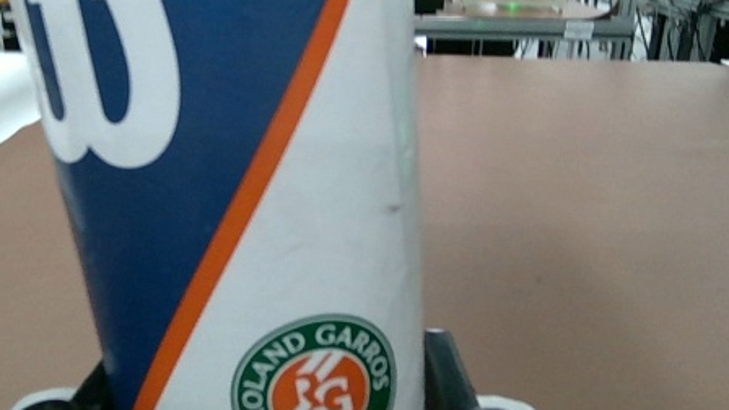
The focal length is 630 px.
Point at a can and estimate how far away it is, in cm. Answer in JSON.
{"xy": [225, 117], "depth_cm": 9.3}
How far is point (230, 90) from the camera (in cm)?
9.1
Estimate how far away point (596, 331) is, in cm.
39.8
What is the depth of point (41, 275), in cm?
45.8
